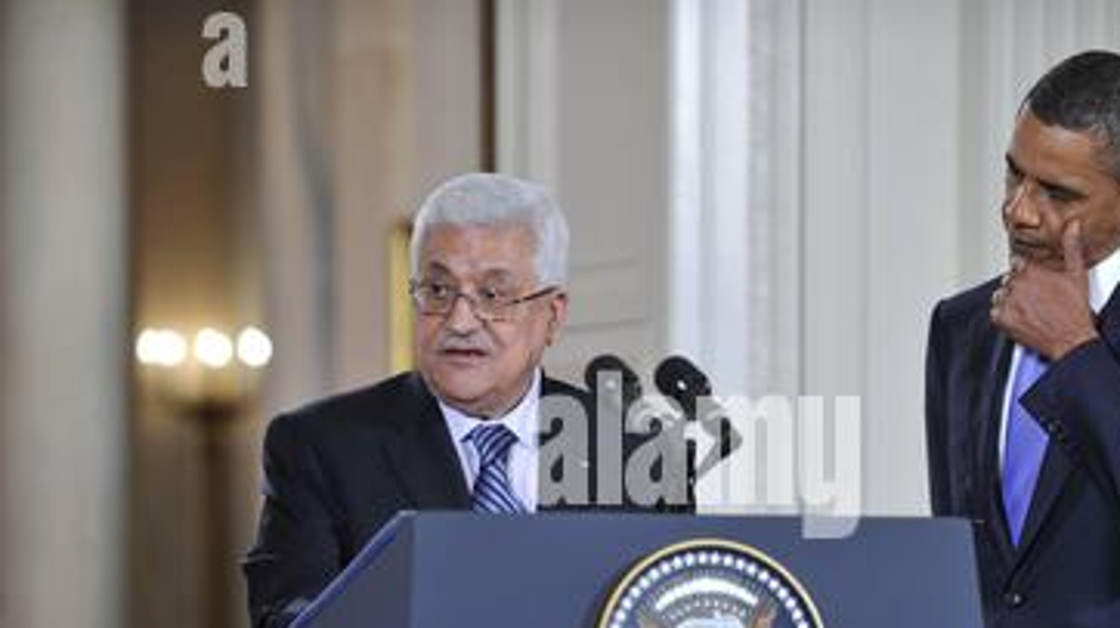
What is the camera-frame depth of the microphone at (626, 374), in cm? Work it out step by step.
Edge pixels: (585, 368), (642, 390)
Actual size parallel to the image plane ≈ 7.0 cm
Apparent size = √((642 − 585)² + (390 − 368)²) = 61 px
Focal length ≈ 4920 px
Distance = focal length × actual size / apparent size = 4920 × 7.0 / 61 = 564.6 cm
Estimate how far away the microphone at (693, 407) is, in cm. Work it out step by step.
Edge pixels: (671, 355), (717, 461)
Actual size parallel to the image plane ≈ 11.9 cm
Apparent size = √((717 − 671)² + (461 − 355)²) = 116 px
Distance = focal length × actual size / apparent size = 4920 × 11.9 / 116 = 504.7 cm
